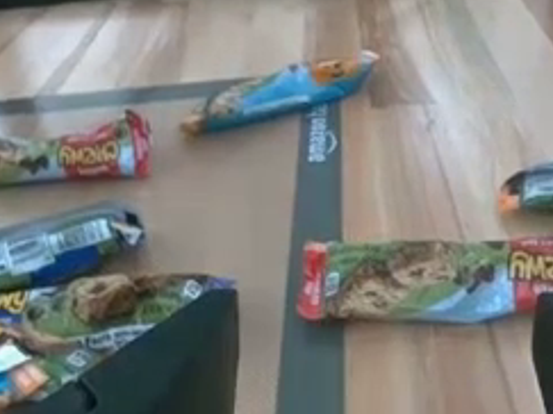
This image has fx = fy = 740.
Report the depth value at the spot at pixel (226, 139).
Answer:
44.9 centimetres
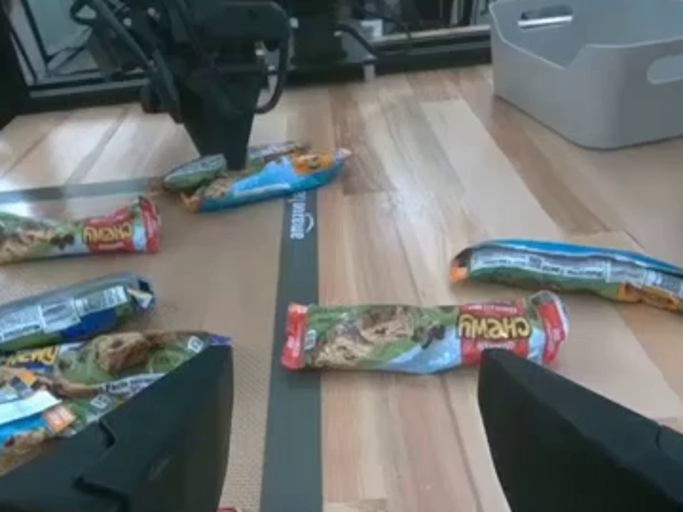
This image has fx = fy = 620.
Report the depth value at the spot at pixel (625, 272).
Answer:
32.7 centimetres
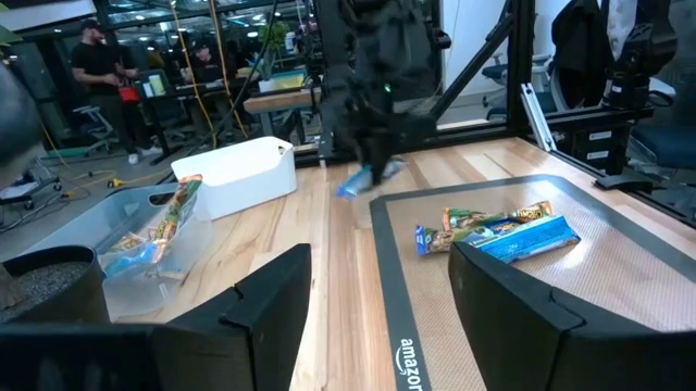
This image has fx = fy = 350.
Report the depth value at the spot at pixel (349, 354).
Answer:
29.2 centimetres
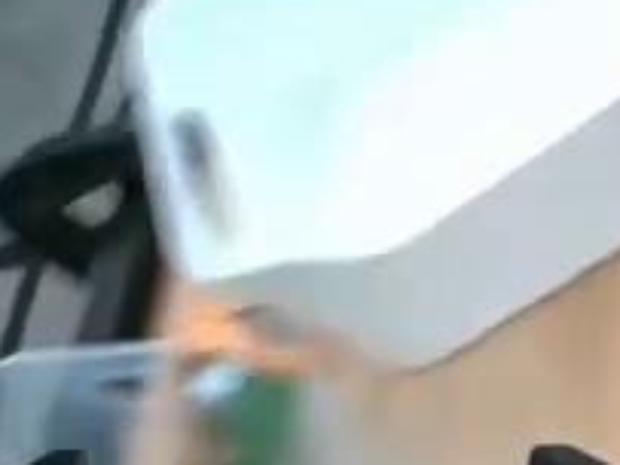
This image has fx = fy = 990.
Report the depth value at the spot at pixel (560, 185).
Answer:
25.1 centimetres
